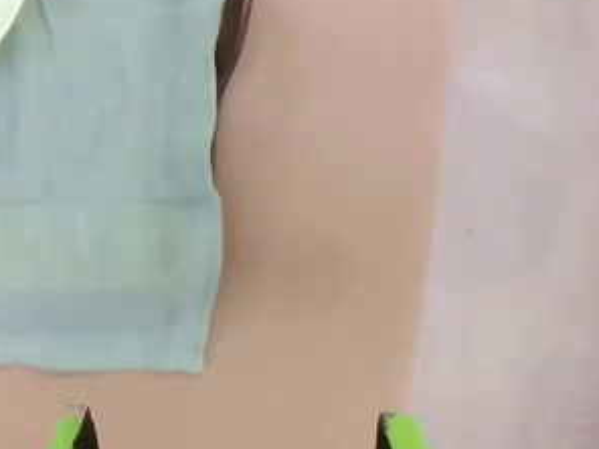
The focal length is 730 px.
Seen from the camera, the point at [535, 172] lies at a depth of 138.5 cm.
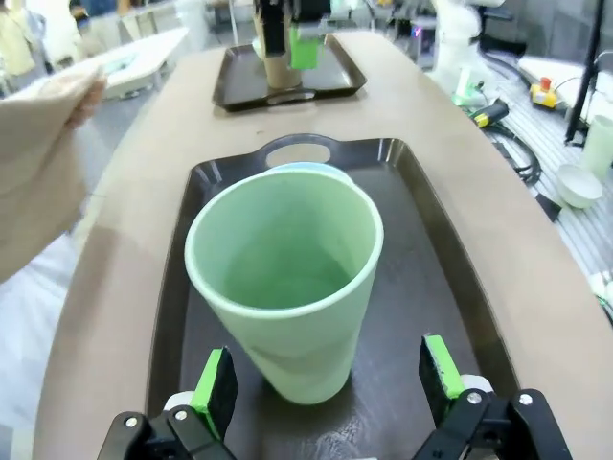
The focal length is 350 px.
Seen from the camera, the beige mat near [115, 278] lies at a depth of 35.3 cm.
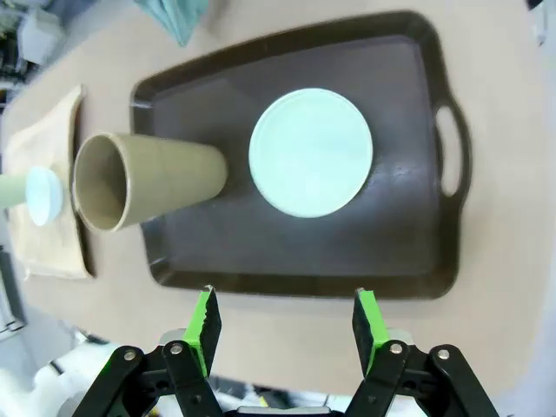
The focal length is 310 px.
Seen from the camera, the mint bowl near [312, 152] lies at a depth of 31.9 cm.
